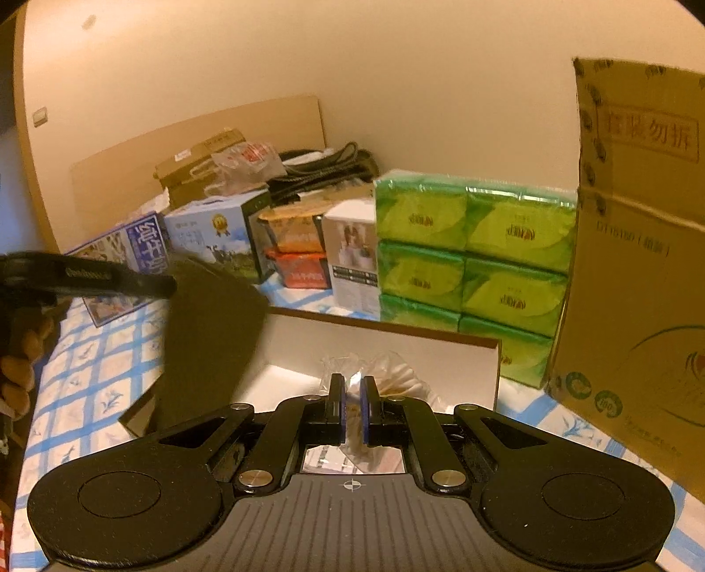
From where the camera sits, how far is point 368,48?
1.056 m

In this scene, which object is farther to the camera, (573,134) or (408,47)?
(408,47)

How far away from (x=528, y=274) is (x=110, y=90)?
5.828 feet

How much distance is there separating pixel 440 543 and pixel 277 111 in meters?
1.784

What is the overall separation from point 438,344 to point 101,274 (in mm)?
315

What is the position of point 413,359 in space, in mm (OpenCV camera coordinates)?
(72, 64, 371)

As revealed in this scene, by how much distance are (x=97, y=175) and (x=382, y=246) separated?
1.465m

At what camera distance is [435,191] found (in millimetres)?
377

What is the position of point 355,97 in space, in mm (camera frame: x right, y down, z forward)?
(20, -927, 1281)

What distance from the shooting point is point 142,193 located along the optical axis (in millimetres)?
1239

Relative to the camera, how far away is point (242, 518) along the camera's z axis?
4.5cm

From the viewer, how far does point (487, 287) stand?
383 millimetres

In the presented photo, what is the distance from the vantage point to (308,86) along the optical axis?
148.9cm

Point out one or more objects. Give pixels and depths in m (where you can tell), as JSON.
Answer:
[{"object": "white box", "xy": [440, 352], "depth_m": 0.350}, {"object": "clear plastic bag", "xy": [388, 374]}]

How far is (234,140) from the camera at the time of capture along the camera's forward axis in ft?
4.061

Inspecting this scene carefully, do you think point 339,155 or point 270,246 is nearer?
point 270,246

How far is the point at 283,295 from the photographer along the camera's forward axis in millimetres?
706

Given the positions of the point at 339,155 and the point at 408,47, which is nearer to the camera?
the point at 408,47
